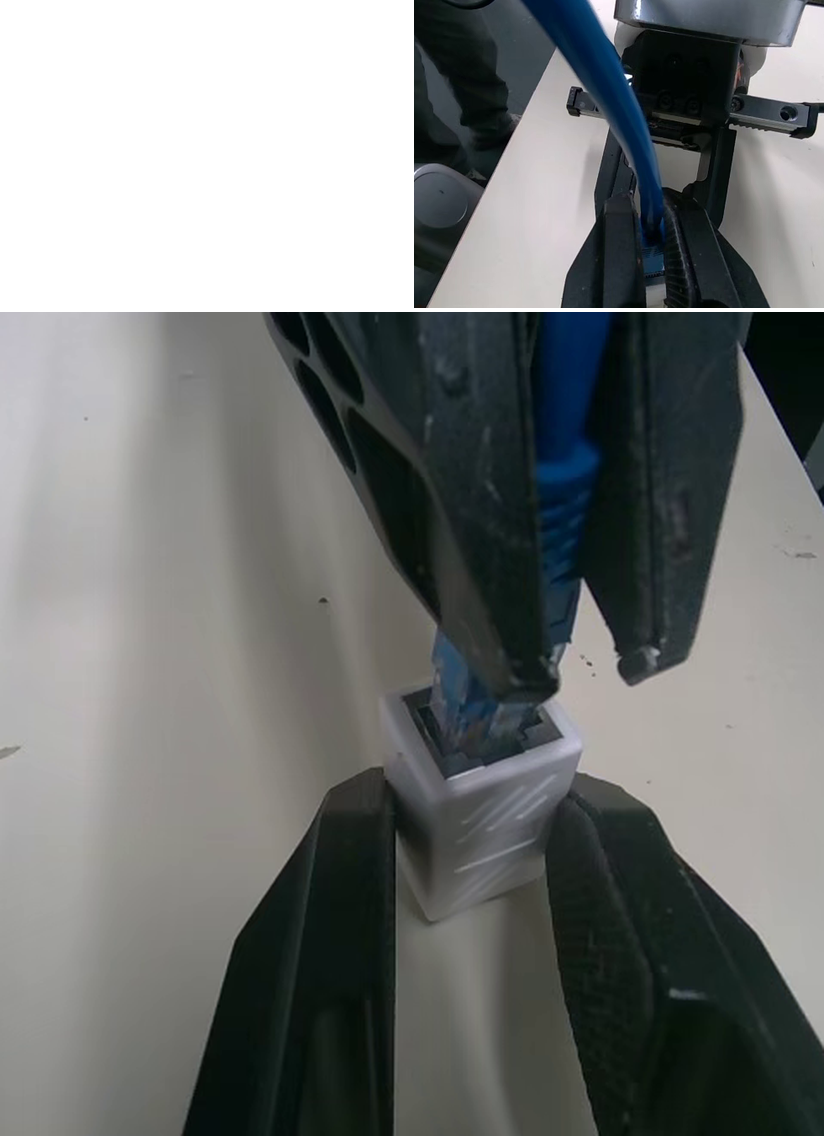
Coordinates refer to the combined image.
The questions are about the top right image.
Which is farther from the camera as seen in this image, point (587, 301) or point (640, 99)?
point (640, 99)

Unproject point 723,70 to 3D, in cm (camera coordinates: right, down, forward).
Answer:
(3.4, -2.7, 11.1)

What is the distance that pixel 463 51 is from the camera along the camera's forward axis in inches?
28.05

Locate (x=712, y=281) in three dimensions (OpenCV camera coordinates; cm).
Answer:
(1.7, 2.3, 6.0)

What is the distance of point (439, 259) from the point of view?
0.314 meters

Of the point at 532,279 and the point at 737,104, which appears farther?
the point at 532,279

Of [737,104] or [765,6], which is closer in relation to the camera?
[765,6]

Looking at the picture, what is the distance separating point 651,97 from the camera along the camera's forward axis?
115 mm

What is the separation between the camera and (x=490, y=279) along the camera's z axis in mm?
153

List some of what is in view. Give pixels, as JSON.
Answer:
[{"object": "thin blue cable", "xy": [599, 77]}]

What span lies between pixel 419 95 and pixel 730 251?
74.0cm

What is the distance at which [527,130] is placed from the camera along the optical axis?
213 mm

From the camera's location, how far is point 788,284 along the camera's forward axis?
5.96 inches

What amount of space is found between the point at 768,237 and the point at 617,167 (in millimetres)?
94

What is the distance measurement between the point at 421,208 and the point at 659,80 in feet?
0.956

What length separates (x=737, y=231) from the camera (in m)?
0.169

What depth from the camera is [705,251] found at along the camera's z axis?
0.066 metres

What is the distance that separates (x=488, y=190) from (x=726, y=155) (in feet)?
0.424
